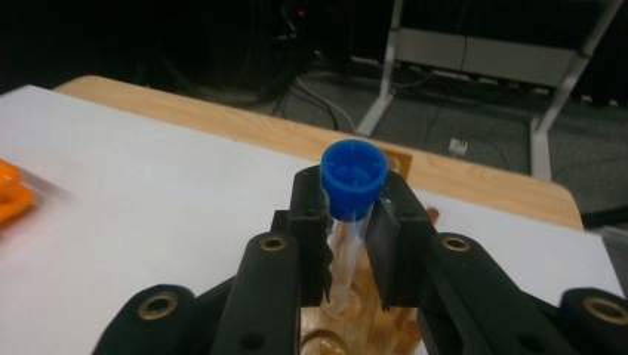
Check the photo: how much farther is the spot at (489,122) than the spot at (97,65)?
It's 1.2ft farther away.
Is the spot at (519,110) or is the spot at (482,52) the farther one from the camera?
Probably the spot at (519,110).
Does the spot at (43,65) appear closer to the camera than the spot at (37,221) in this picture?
No.
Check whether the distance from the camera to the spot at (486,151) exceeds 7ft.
No.
